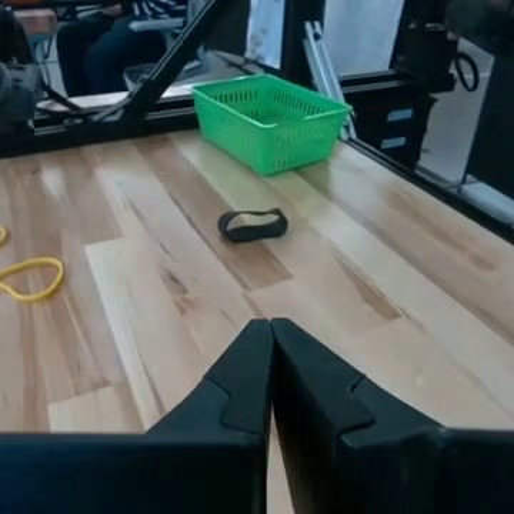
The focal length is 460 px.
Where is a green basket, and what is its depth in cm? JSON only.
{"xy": [283, 133], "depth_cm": 43.8}
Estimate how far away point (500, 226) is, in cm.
39.4
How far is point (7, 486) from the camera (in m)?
0.036
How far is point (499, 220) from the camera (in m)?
0.398
